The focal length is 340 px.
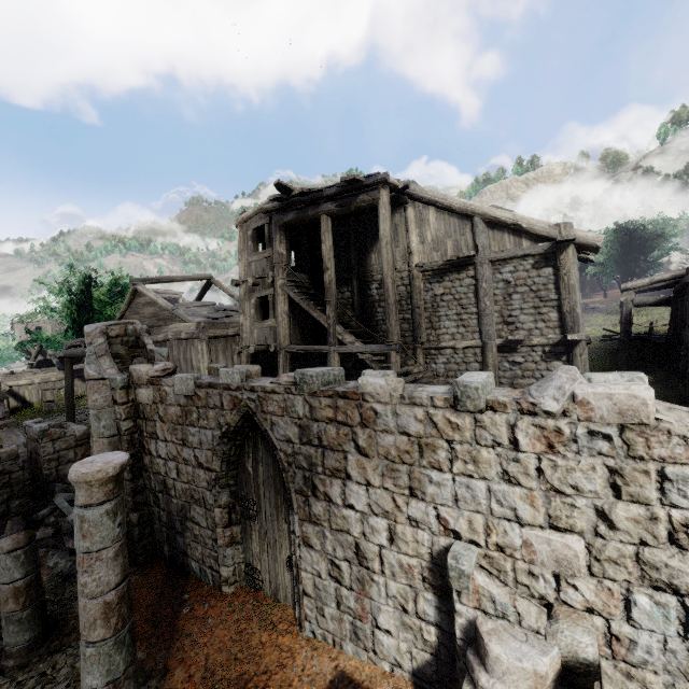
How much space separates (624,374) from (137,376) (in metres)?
8.90

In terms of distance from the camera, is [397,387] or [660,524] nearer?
[660,524]

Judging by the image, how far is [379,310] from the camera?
13.8 meters

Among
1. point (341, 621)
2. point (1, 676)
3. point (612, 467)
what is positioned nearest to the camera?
point (612, 467)

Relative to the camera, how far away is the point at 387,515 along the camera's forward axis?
482 centimetres

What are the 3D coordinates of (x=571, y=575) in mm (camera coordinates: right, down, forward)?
(2404, 2450, 3654)

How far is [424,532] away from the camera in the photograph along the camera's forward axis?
4.55 m

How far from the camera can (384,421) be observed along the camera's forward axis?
15.7 ft

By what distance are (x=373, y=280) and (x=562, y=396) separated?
1078 cm

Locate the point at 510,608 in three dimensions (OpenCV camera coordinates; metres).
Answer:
(1.79, 2.84, 3.71)

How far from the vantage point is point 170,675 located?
208 inches

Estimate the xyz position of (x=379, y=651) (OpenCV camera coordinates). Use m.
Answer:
(0.50, 4.43, 4.96)

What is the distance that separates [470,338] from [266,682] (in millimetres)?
10324

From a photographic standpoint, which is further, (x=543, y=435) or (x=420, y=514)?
(x=420, y=514)

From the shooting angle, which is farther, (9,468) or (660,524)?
(9,468)

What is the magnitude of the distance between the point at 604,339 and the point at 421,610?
18879 millimetres

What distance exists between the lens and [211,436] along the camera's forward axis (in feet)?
22.1

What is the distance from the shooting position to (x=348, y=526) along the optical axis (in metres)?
5.16

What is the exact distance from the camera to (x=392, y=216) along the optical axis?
43.6 feet

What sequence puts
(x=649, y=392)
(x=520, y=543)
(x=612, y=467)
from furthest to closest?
(x=520, y=543) > (x=612, y=467) > (x=649, y=392)

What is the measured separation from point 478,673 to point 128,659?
13.2 feet

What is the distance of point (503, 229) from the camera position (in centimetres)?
1145

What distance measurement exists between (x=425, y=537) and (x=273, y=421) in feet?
9.54
